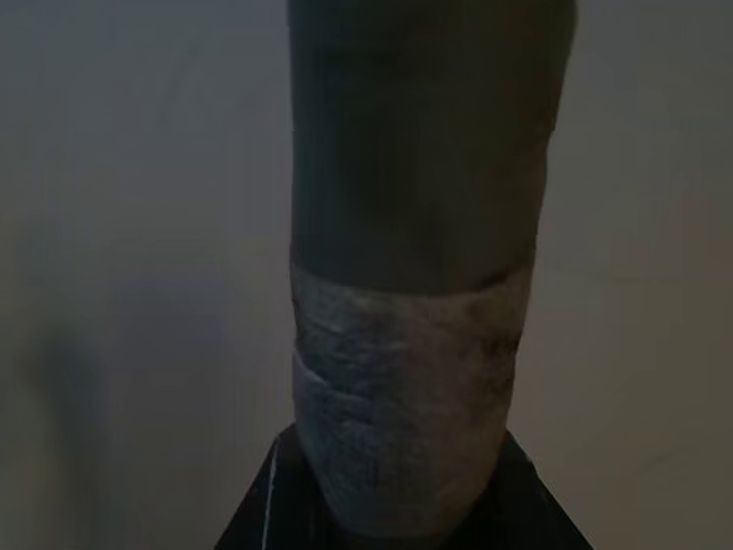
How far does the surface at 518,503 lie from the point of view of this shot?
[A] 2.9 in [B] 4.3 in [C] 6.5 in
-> A
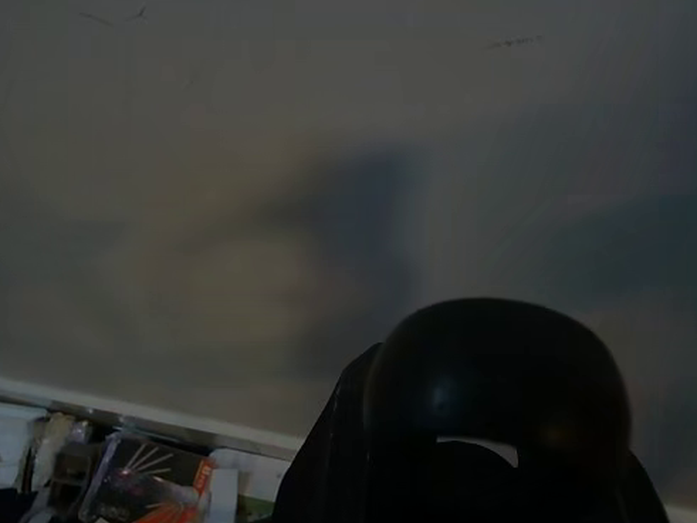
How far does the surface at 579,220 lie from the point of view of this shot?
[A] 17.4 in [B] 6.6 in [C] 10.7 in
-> C
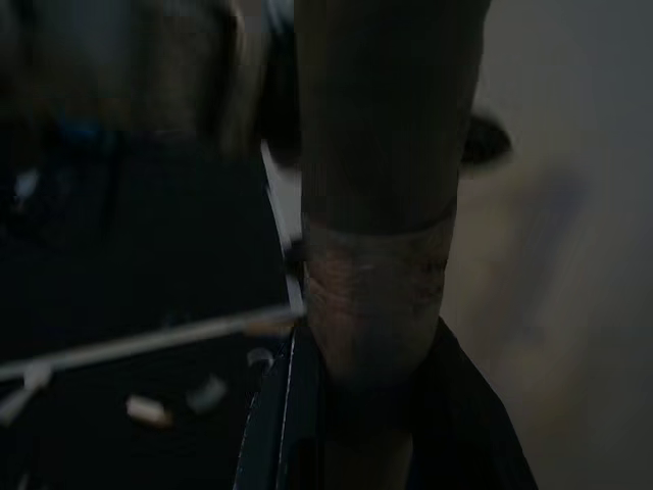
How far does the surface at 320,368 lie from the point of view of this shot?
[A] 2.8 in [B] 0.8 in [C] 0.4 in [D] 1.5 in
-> A
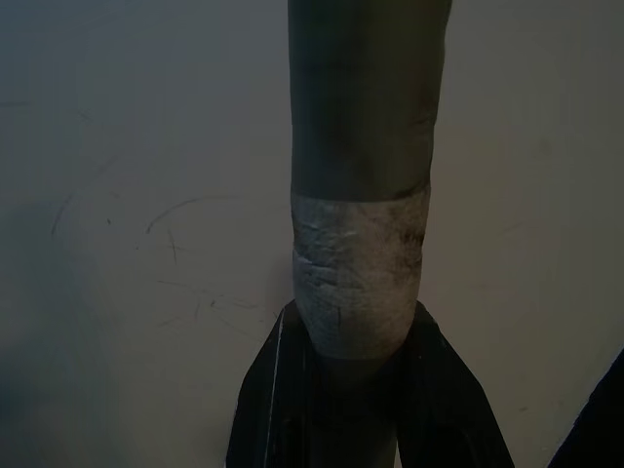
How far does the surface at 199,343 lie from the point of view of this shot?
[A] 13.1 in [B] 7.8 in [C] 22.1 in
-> A
